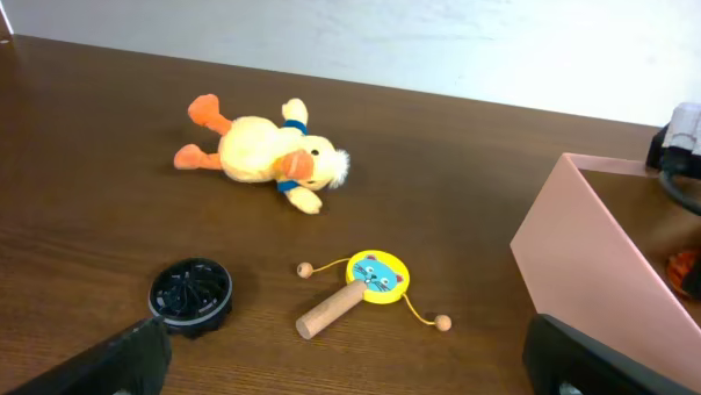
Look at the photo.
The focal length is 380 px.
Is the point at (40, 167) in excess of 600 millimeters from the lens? No
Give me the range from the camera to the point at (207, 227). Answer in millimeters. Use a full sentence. From the viewpoint of this photo, the point at (207, 227) is 319 millimeters away.
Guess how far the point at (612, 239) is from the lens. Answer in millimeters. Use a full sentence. In camera coordinates, the point at (612, 239) has a depth of 224 millimeters.
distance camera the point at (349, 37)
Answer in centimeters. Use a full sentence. Looking through the camera, the point at (349, 37) is about 56.1 centimeters away.
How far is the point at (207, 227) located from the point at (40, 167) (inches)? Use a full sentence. Going straight from the point at (207, 227) to the point at (40, 167) covers 7.1 inches.
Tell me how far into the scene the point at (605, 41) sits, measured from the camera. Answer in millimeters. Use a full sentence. From the viewpoint of this photo, the point at (605, 41) is 540 millimeters away.
